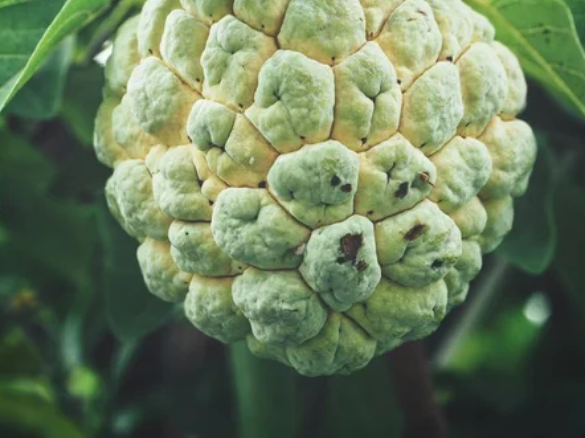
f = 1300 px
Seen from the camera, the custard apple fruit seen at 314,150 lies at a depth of 9.4 in.
